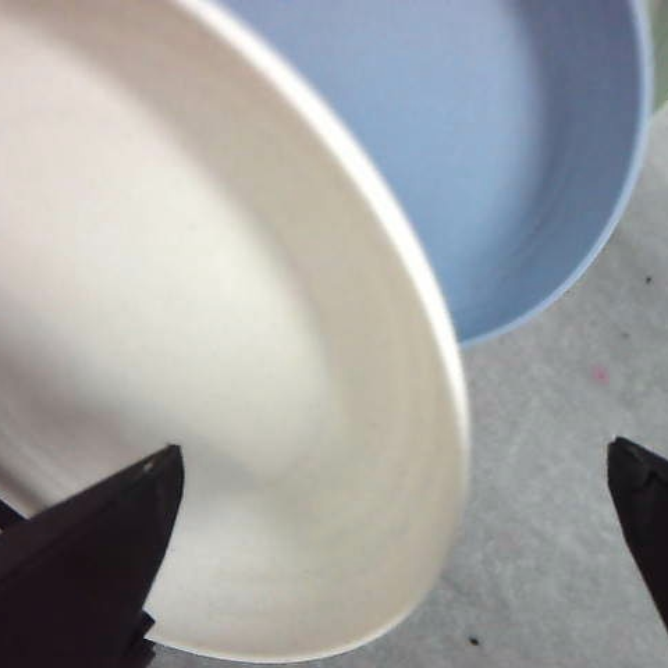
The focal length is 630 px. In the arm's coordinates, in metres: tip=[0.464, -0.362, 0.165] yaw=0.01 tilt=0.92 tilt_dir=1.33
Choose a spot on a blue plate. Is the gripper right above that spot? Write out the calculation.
Blue plate: pixel (498, 155)
Spot straight below the gripper: (379, 480)
Offset right in the picture ≈ 0.045 m
Offset up in the picture ≈ 0.125 m
Picture right, in the arm's axes = (cos(yaw), sin(yaw)) = (cos(0.01), sin(0.01)) = (1.000, 0.010)
Picture up, in the arm's axes = (-sin(yaw), cos(yaw)) = (-0.010, 1.000)
Move = offset right × picture right + offset up × picture up = 0.045 × (1.000, 0.010) + 0.125 × (-0.010, 1.000) = (0.044, 0.125) m
Goal = tip + move = (0.464, -0.362) + (0.044, 0.125) = (0.508, -0.237) m
Distance to move = √(0.044² + 0.125²) = 0.133 m
Lined up (within 0.02 m)? 0.133 ≥ 0.02, so no
